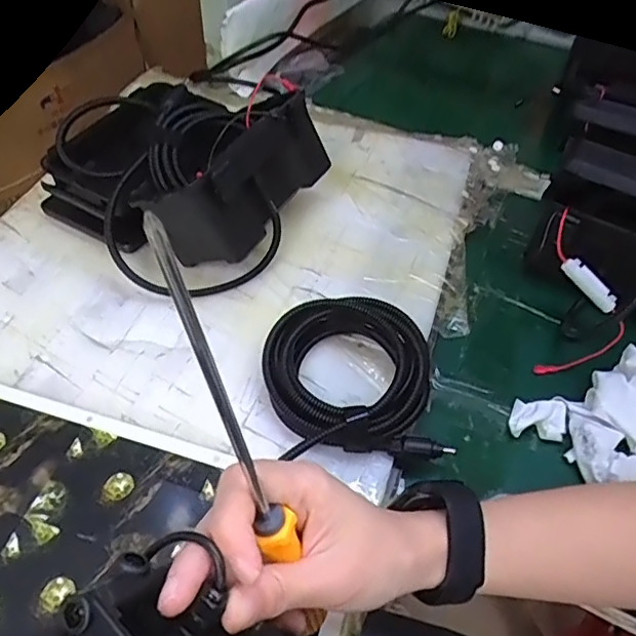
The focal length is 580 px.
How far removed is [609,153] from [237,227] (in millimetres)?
312

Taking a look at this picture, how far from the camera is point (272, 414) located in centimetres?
44.3

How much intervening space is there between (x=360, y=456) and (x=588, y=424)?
6.90 inches

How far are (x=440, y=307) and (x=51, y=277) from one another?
0.355 m

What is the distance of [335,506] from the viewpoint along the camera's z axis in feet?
0.872

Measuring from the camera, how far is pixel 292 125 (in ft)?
1.720

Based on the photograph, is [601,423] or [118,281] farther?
[118,281]

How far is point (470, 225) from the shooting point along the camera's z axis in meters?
0.590

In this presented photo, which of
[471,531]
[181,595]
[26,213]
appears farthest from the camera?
[26,213]

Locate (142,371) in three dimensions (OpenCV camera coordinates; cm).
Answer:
(-14.1, 4.3, 46.6)

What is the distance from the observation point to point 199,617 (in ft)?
0.723

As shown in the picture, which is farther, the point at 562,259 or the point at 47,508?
the point at 562,259

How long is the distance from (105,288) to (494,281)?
361mm

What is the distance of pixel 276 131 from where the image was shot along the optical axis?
1.668ft

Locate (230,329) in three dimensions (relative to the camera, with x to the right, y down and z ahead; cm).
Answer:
(-7.5, 1.0, 49.5)

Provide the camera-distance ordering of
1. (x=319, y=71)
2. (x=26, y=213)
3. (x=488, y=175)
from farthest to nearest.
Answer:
(x=319, y=71), (x=488, y=175), (x=26, y=213)

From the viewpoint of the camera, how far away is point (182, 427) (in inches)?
17.09

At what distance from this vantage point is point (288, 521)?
0.825 feet

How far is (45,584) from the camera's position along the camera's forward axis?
1.185 ft

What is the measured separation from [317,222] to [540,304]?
0.224 meters

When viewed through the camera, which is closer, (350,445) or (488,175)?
(350,445)

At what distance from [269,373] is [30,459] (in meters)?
0.179

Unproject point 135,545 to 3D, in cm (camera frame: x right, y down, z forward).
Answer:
(-11.8, 14.7, 37.7)
